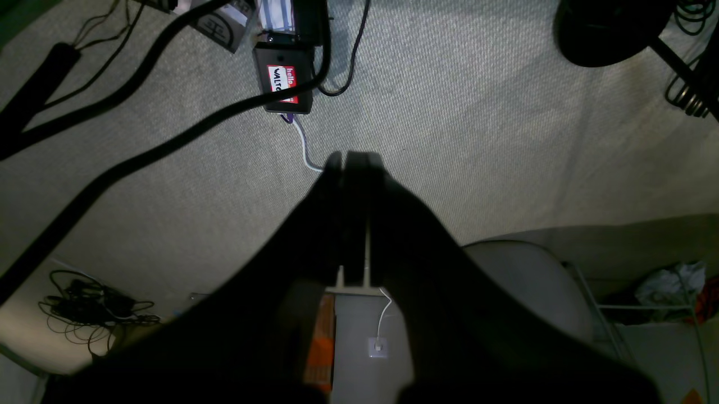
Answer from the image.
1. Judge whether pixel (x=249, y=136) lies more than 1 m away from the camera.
no
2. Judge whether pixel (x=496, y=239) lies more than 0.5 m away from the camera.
yes
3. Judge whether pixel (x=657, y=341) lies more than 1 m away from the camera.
yes
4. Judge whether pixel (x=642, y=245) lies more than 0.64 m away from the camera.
yes
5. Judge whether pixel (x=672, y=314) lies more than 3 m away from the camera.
no
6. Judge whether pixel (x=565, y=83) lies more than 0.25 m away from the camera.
yes
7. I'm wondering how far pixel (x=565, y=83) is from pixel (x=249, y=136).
~0.687 m
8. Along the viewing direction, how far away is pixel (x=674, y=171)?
~0.804 m
